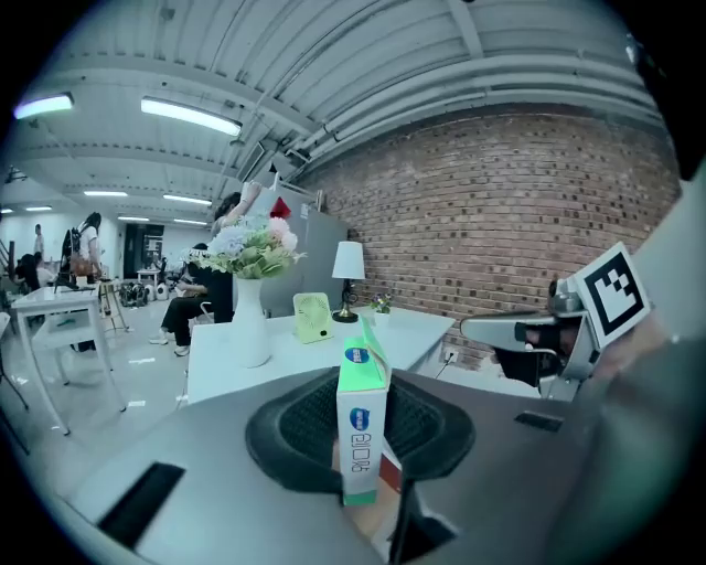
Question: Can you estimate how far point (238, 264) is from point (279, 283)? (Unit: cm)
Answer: Close to 92.4 centimeters.

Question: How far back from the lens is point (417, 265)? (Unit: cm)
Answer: 127.4 centimeters, roughly.

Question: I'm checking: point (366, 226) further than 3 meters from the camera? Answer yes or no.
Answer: No.

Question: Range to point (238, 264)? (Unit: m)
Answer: 0.290 meters or so.

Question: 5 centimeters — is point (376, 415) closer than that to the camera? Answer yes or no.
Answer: No.

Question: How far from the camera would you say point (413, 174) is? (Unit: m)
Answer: Estimated at 1.261 meters.

